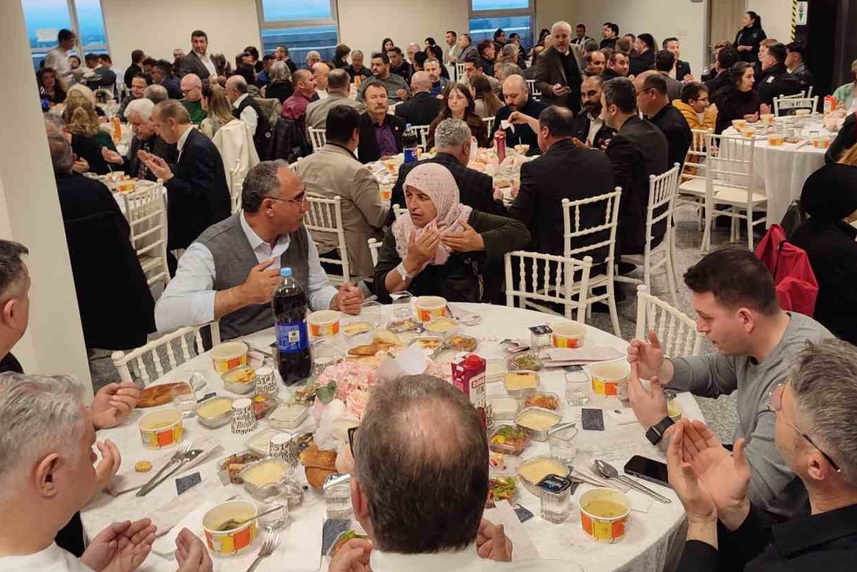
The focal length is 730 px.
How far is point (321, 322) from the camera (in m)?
2.76
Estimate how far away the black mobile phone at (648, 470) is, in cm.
184.1
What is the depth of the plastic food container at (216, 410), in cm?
217.8
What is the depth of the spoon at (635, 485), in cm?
183.7
